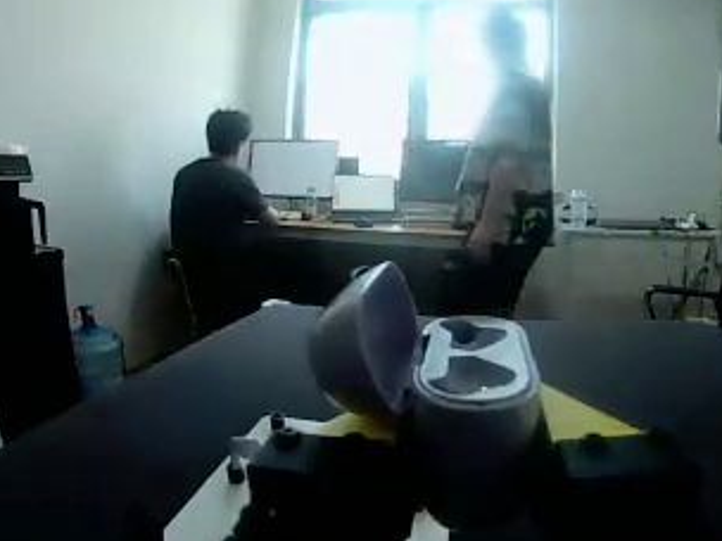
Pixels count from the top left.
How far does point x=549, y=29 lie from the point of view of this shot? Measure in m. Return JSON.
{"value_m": 2.362}
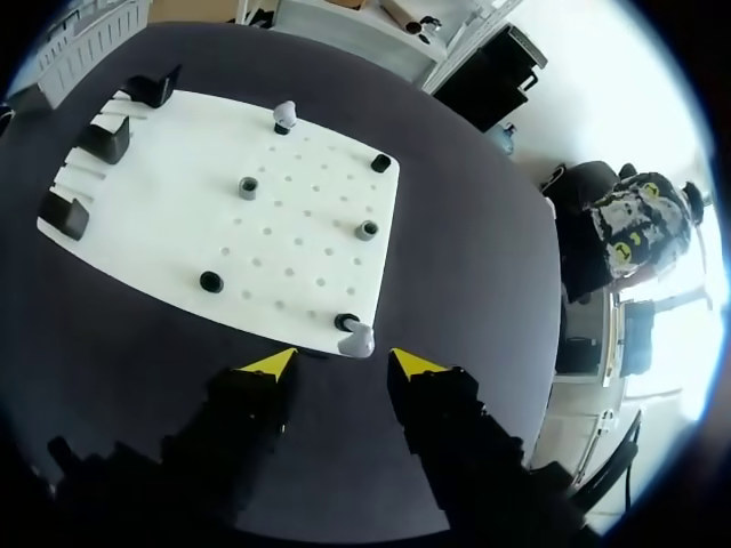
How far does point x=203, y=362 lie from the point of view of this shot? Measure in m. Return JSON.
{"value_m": 0.114}
